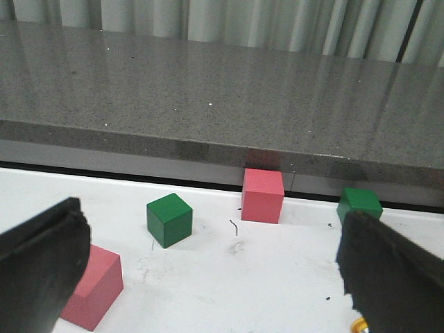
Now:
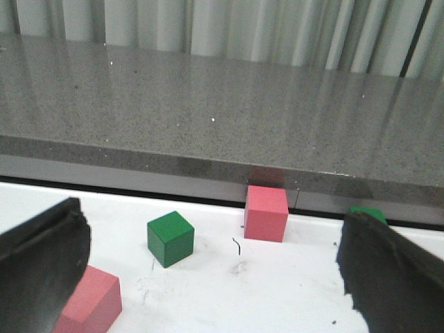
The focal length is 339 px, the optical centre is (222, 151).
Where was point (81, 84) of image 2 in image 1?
[78, 70]
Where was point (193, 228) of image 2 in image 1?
[191, 209]
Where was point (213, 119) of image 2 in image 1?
[210, 104]
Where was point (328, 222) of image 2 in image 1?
[323, 204]
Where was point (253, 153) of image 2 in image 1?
[250, 137]
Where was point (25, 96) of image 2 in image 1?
[23, 81]
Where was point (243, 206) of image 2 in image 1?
[240, 189]
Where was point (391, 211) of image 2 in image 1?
[385, 193]
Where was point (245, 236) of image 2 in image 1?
[242, 218]
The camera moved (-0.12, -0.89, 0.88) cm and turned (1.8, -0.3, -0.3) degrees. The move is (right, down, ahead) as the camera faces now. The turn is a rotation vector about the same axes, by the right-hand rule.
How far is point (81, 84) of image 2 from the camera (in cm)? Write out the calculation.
Same point in image 1: (78, 70)
Lens distortion: small
With the camera's turn undone = (78, 70) rotated by (-1.8, 0.3, 0.3) degrees = (81, 81)
Parallax in y = 81 - 84 = -3 px, too small to triangulate
Depth by eye: about 77.7 cm
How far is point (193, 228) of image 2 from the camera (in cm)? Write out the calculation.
Same point in image 1: (191, 209)
Lens distortion: small
With the camera's turn undone = (191, 209) rotated by (-1.8, 0.3, 0.3) degrees = (192, 220)
Parallax in y = 220 - 228 = -8 px, too small to triangulate
Depth by eye: about 47.0 cm
